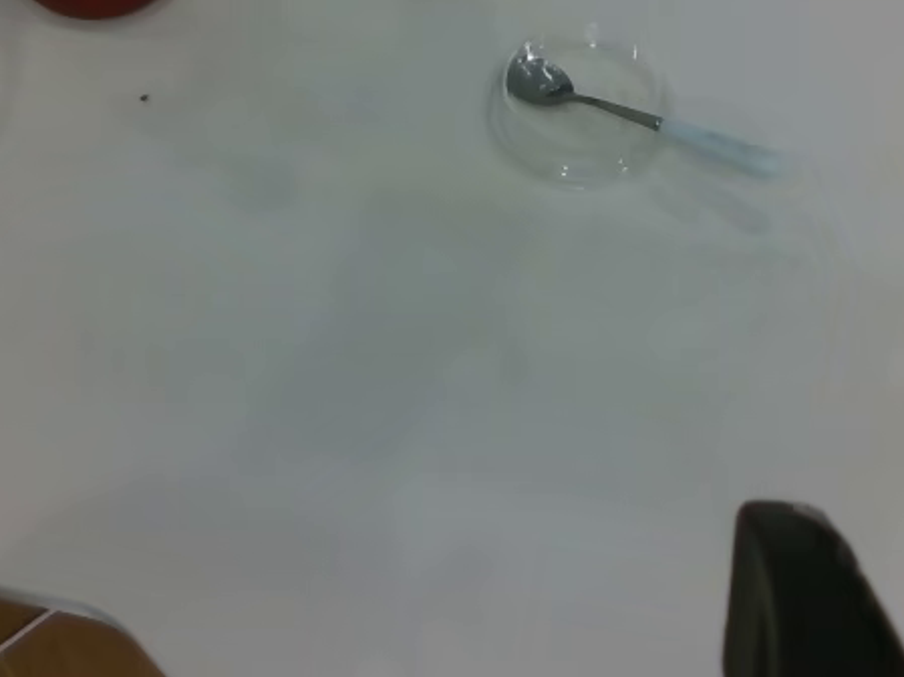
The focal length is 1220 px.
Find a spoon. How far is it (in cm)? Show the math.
Position in the image: (536, 81)
Endpoints: (508, 67), (770, 177)
Size in the image = √((770 − 508)² + (177 − 67)²) = 284 px
Physical size ≈ 13.3 cm
Depth = focal length × physical size ÷ size in the image = 1220 × 13.3 ÷ 284 = 57.1 cm
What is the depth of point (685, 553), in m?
0.472
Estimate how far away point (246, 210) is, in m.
0.559
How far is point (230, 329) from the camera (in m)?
0.529
